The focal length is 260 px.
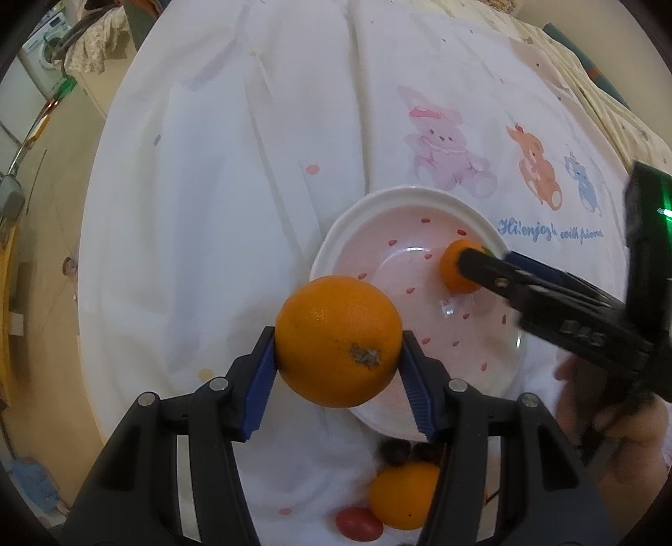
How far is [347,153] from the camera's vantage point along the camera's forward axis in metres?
0.21

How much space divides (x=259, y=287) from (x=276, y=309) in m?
0.02

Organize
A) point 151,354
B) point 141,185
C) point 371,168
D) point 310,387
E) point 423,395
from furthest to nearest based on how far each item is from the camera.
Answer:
point 371,168 → point 141,185 → point 151,354 → point 310,387 → point 423,395

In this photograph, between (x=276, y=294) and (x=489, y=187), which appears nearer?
(x=276, y=294)

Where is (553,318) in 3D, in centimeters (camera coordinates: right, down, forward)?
(9.8, 2.3, 8.6)

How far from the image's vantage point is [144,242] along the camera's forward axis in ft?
0.47

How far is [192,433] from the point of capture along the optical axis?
5.1 centimetres

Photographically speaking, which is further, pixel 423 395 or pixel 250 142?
pixel 250 142

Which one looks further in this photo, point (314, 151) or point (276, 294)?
point (314, 151)

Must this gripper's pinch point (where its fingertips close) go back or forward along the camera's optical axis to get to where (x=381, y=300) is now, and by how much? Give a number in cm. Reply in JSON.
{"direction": "back", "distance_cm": 2.2}

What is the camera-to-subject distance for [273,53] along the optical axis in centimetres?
22.4

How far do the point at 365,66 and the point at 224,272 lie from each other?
28.5 centimetres

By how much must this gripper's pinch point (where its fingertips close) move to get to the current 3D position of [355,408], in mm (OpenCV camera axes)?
(11, 53, 17)

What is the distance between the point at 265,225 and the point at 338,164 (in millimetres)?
83

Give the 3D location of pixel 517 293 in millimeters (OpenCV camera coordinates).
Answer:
(90, 12, 106)

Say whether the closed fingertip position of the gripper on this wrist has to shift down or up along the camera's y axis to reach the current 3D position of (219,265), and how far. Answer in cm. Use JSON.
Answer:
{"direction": "up", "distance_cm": 3.7}

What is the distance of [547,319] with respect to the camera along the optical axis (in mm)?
89

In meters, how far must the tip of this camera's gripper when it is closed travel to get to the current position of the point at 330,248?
0.07

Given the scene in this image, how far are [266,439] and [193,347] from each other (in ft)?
0.26

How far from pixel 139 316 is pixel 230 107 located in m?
0.20

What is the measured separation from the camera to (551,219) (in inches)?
9.81

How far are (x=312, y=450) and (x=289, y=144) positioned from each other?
0.792ft

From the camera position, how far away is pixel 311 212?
192 millimetres

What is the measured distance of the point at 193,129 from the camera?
0.17 metres

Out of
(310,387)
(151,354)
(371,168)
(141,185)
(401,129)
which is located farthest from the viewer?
(401,129)

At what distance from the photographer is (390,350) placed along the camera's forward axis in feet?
0.33

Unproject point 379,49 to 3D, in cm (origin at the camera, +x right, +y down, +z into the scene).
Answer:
(5.8, -30.2, 25.7)
